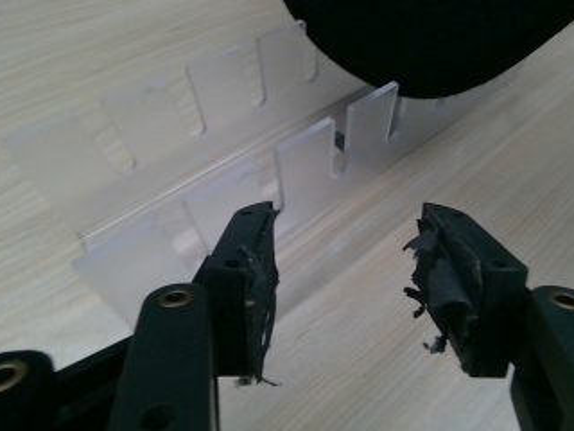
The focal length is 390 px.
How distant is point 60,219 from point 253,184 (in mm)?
126

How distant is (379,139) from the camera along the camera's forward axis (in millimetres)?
192

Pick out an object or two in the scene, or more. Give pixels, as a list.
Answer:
- clear plastic rack (232, 169)

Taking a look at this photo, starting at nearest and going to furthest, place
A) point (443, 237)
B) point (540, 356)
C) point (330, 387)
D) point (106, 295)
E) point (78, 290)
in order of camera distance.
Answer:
point (540, 356) → point (443, 237) → point (106, 295) → point (330, 387) → point (78, 290)

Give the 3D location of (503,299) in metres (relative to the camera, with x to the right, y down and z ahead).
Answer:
(0.041, 0.016, 0.070)

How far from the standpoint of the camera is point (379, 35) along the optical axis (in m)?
0.18

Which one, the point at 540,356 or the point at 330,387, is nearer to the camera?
the point at 540,356

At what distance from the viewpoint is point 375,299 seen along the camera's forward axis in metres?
0.18

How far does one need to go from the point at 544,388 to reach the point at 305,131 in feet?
0.37

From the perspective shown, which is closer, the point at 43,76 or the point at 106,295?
the point at 106,295

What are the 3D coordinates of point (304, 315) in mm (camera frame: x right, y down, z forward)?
(8, 46, 180)

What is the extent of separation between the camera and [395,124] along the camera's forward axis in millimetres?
197

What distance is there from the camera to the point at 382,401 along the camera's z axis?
0.518 ft

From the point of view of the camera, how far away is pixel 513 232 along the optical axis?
20.5cm

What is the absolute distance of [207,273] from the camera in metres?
0.08

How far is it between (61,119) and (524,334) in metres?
0.17

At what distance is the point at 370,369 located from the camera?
0.543ft

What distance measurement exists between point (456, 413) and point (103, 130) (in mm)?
246
